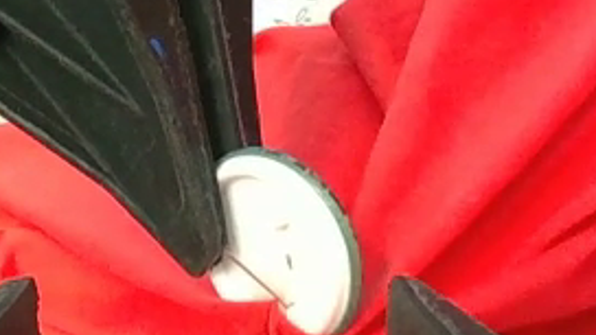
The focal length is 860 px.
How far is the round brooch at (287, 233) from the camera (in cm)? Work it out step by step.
Real span ≈ 3.3 cm
Opposite edges: (284, 315), (291, 155)
Span in the image = √((291 - 284)² + (315 - 155)²) = 160 px
Distance from the camera = focal length · real span / span in the image = 860 · 3.3 / 160 = 17.7 cm
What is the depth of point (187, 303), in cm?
26.8
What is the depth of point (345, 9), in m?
0.287
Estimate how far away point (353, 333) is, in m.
0.170
